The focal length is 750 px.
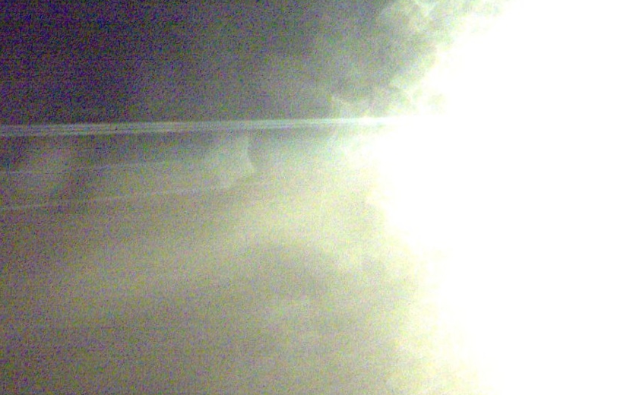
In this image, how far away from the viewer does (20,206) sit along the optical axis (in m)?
9.50

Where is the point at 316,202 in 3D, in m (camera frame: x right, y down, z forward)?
(-0.02, 0.06, 10.83)

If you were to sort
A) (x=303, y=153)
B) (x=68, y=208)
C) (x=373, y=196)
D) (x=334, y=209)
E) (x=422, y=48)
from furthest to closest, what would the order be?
(x=422, y=48)
(x=303, y=153)
(x=373, y=196)
(x=334, y=209)
(x=68, y=208)

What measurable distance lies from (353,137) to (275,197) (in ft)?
56.2

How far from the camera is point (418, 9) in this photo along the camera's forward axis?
5508 cm

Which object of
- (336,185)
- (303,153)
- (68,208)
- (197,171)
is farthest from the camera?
(303,153)

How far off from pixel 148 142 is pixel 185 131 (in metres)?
1.71

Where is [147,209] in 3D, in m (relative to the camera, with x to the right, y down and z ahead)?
(-2.13, 0.18, 9.59)

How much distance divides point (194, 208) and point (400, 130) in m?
21.8

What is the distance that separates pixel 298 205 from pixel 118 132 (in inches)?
459

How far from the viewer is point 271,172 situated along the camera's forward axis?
14.7 metres

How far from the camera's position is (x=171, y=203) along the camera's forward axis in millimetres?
10289

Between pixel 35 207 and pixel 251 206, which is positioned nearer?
pixel 35 207

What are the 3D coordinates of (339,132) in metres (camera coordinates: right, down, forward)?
(0.82, -2.33, 28.96)

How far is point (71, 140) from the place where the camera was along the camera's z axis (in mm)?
19479

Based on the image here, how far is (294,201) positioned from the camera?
10.8 metres

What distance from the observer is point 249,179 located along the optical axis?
44.3 ft

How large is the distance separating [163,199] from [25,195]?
2.01 metres

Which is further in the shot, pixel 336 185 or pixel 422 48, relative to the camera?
pixel 422 48

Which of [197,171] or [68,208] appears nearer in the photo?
[68,208]

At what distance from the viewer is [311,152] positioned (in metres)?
20.7

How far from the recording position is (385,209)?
10.5 metres

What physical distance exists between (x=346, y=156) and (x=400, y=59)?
4637 cm
